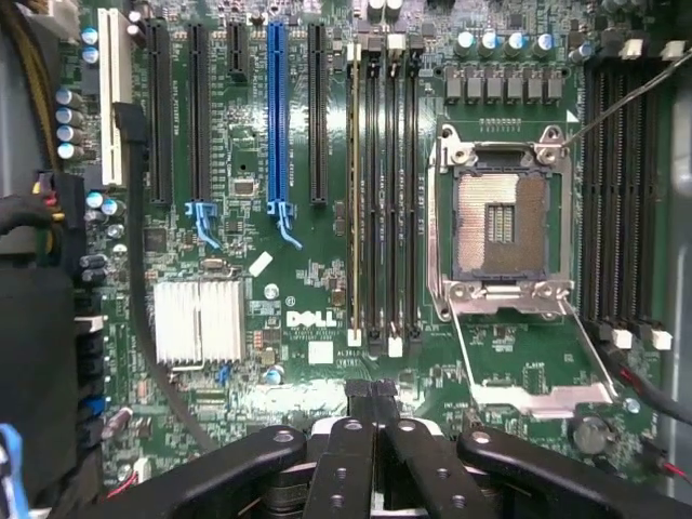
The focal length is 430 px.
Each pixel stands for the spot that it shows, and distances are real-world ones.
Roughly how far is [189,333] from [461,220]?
153 mm

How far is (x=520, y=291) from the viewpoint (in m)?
0.223

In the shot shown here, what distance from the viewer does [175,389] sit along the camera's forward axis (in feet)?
0.735

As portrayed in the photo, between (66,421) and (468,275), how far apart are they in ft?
0.685

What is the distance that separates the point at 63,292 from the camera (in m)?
0.196

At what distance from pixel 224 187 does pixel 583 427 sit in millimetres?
232

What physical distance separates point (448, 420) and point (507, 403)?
64 millimetres

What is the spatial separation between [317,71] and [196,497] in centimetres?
19.8

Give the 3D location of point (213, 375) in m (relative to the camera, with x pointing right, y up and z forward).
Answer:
(-0.071, -0.060, 0.230)

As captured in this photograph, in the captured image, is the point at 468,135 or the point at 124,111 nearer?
the point at 124,111

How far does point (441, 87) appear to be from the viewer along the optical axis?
0.730 ft

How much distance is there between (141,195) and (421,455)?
0.189m

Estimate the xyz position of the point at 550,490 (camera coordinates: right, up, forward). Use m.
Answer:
(0.042, -0.045, 0.085)

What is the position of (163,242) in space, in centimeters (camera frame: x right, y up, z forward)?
(-9.6, 1.2, 22.6)

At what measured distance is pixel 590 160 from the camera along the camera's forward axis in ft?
0.722

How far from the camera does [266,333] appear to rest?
0.228 metres

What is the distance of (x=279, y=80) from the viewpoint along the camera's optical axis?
0.214 m

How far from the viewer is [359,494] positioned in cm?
7.6

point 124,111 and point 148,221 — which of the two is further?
point 148,221

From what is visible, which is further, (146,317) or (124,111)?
(146,317)

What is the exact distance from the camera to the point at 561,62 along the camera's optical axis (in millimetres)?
222
